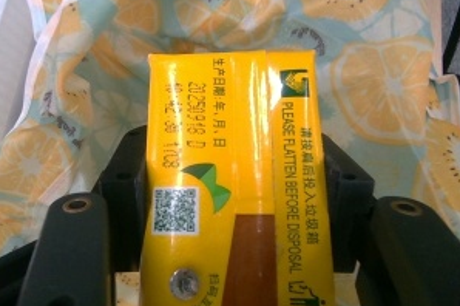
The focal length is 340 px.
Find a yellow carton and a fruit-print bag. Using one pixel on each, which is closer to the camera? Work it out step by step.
Yellow carton: at (238, 258), depth ≈ 8.3 cm
Fruit-print bag: at (108, 19), depth ≈ 12.9 cm
Comparison: 8.3 < 12.9
Answer: yellow carton
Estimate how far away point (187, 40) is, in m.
0.18
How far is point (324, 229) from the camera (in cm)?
8.3
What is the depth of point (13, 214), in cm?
17.1
